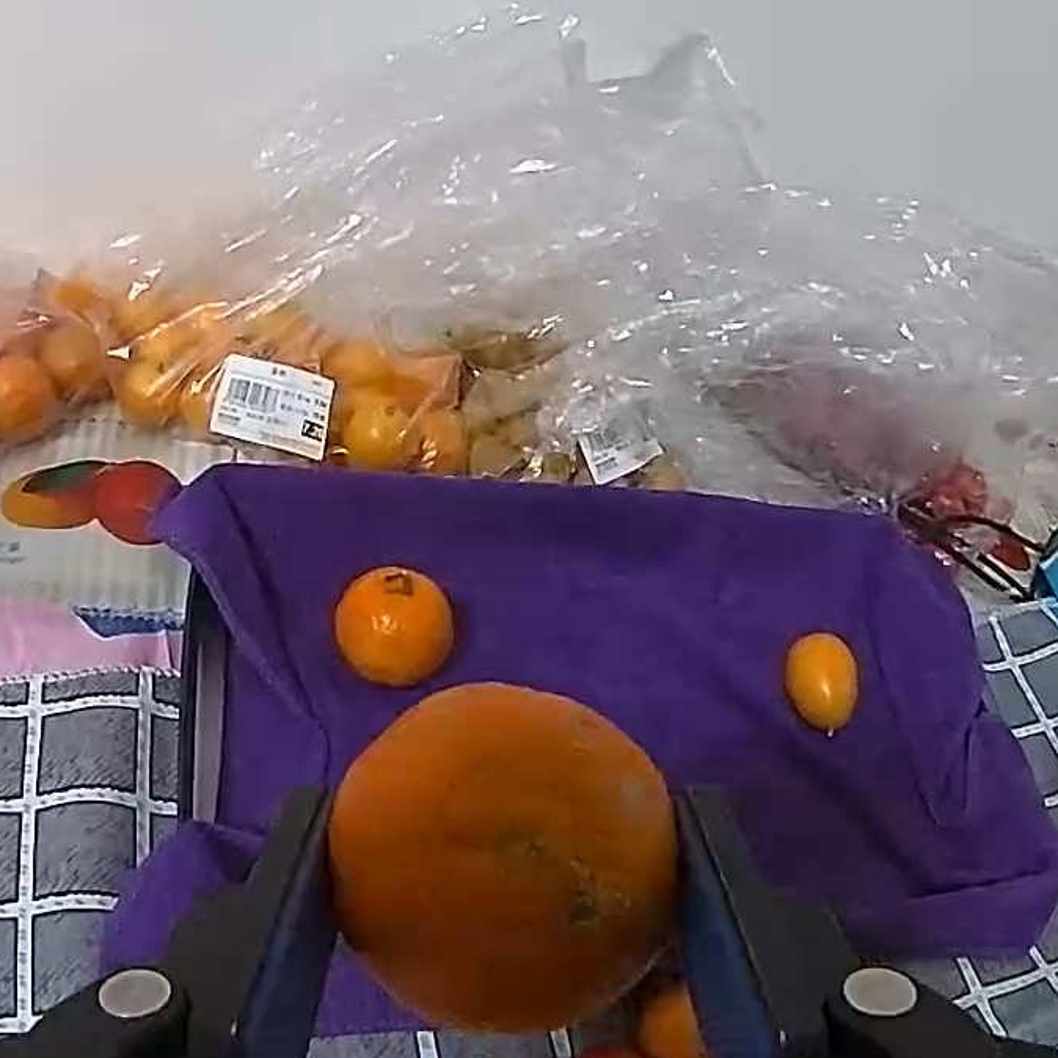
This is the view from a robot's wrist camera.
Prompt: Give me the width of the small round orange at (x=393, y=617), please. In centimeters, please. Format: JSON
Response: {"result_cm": 4.3}

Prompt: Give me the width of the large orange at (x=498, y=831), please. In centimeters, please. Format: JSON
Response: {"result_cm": 3.8}

